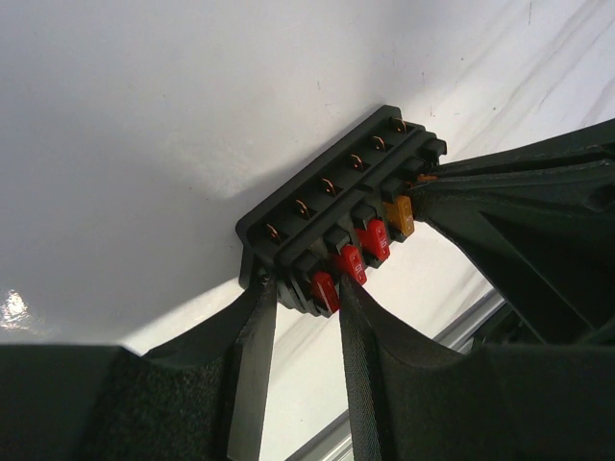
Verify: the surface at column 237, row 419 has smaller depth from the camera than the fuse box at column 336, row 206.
Yep.
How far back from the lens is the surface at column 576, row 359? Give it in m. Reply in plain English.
Maybe 0.033 metres.
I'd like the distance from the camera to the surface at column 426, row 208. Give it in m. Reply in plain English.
0.150 metres or so.
